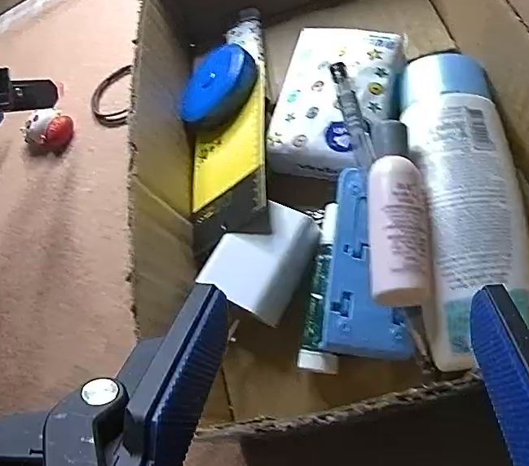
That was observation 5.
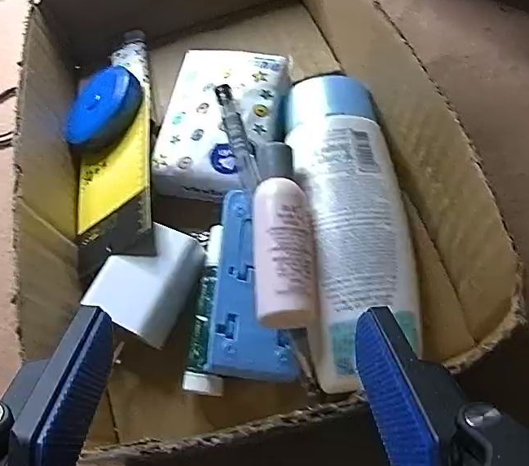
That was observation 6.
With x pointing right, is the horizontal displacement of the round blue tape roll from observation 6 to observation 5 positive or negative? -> positive
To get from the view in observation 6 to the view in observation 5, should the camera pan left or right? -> left
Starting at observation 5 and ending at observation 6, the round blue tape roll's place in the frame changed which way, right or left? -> left
